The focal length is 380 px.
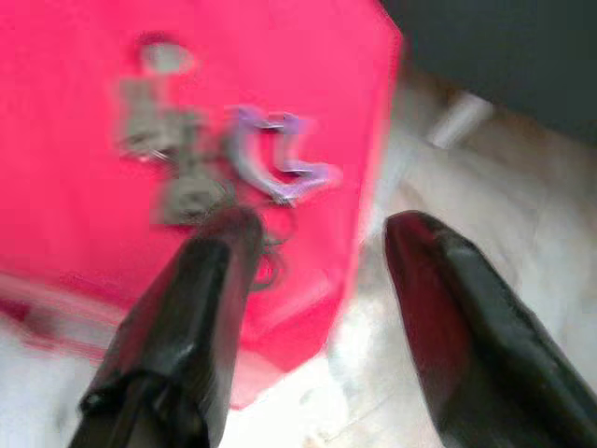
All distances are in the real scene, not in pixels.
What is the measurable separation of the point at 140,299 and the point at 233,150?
0.12 meters

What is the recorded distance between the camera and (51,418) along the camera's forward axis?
0.41 meters

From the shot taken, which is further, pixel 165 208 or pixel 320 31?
pixel 320 31

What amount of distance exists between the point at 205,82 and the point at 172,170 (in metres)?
0.05

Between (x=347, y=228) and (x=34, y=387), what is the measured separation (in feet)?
1.42

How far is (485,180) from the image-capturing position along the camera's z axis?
818mm

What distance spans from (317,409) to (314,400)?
0.01 meters

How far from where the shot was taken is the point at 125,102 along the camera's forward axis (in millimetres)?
164

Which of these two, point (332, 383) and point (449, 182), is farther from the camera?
point (449, 182)

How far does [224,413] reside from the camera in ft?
0.23

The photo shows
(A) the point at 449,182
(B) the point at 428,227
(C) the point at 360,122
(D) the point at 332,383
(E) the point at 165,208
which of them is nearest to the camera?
(B) the point at 428,227

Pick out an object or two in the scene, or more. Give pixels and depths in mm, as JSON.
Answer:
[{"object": "pale purple tag", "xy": [275, 153], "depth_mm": 179}]

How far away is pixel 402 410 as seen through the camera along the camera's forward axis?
57.1 centimetres

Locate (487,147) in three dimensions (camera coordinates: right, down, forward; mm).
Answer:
(438, -171, 853)

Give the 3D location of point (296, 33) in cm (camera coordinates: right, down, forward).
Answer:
(0.0, -11.1, 21.9)

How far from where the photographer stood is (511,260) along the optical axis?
30.02 inches

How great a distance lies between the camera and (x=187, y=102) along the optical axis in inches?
6.86

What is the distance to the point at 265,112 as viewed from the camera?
18.7 cm
